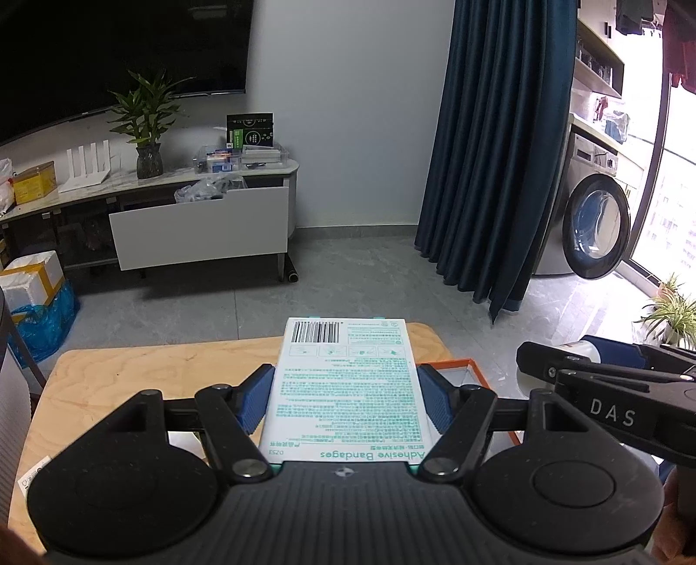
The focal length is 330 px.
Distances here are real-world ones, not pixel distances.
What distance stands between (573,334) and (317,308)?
3.666 ft

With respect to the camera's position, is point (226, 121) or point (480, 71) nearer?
point (480, 71)

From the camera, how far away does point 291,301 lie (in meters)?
1.186

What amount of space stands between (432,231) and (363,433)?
1.493 m

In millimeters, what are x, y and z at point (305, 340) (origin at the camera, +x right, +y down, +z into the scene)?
(-21, 22, 164)

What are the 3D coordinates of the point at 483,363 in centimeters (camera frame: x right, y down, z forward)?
(44.8, 21.5, 98.9)

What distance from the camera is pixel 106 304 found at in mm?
1032

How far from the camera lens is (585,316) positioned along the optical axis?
1311mm

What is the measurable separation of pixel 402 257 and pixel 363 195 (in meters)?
0.368

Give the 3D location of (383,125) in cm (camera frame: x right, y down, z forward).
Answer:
(16.9, -81.4, 137.1)

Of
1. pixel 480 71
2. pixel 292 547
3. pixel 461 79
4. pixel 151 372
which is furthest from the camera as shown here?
pixel 461 79

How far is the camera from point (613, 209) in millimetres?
1191

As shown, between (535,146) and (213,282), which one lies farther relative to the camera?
(213,282)

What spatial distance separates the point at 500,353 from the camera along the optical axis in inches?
40.75

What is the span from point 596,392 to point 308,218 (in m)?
1.567

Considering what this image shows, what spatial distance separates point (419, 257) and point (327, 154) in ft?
2.237

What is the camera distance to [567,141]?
1158 millimetres

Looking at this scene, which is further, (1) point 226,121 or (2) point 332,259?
(2) point 332,259

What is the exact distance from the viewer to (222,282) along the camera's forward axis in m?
1.239

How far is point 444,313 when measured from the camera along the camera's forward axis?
1.213 meters

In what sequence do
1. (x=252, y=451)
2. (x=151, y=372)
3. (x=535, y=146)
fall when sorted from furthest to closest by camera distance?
(x=535, y=146), (x=151, y=372), (x=252, y=451)

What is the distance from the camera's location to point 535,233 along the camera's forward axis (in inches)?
36.68

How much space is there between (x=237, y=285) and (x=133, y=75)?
3.071 feet
